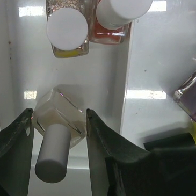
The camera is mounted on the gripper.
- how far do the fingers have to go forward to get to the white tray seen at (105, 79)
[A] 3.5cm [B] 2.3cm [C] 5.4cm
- B
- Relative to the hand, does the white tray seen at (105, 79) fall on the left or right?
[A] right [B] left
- A
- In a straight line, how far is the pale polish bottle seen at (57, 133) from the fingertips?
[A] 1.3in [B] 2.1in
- A
